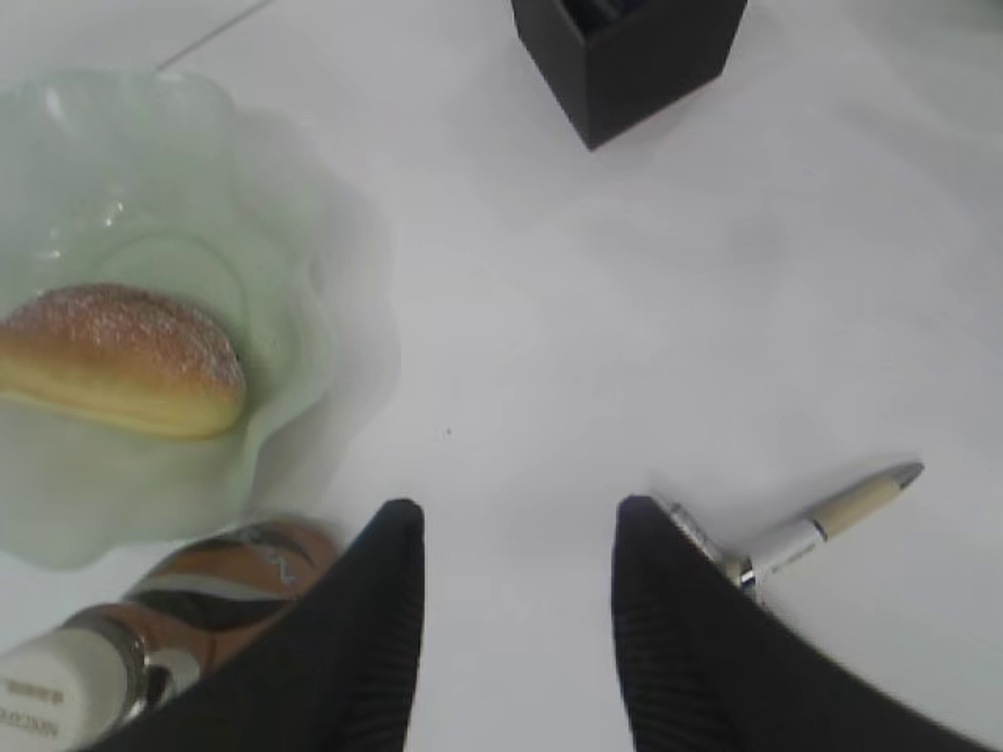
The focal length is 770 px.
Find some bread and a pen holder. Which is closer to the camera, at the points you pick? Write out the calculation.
Bread: pixel (110, 353), depth ≈ 31.4 cm
Pen holder: pixel (615, 58), depth ≈ 28.3 cm
Comparison: 28.3 < 31.4
Answer: pen holder
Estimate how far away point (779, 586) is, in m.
0.332
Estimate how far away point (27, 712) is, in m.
0.196
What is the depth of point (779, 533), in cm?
33.0
